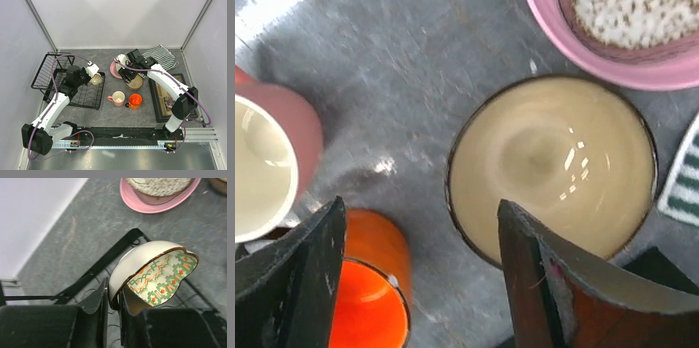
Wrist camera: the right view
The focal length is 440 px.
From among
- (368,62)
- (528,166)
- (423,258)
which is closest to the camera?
(368,62)

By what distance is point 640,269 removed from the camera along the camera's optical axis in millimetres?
351

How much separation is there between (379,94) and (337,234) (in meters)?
0.193

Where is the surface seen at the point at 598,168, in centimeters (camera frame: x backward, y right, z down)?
(-30.1, 8.8, -0.4)

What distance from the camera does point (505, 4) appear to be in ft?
0.977

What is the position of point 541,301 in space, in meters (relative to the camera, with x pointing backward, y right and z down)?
(-0.098, 0.016, 0.028)

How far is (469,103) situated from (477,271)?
0.136 m

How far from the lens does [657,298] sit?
0.072 metres

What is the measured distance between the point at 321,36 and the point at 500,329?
0.273 m

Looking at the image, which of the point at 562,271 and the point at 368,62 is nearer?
the point at 562,271

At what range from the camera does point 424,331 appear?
37.0cm

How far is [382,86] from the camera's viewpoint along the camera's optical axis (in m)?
0.307

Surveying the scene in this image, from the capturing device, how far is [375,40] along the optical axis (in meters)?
0.297

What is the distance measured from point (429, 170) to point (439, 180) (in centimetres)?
1.0

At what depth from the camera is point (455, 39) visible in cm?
30.2

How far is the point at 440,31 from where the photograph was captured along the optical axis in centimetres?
29.9

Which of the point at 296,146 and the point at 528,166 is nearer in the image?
the point at 296,146

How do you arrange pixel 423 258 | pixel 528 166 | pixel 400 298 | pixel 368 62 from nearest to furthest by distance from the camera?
pixel 400 298 < pixel 368 62 < pixel 528 166 < pixel 423 258

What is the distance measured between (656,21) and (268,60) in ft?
0.868

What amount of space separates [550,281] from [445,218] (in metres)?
0.252

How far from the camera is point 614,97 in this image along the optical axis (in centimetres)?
25.9

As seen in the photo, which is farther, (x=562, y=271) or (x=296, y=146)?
(x=296, y=146)

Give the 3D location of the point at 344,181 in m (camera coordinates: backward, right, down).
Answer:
(-0.325, -0.093, 0.006)
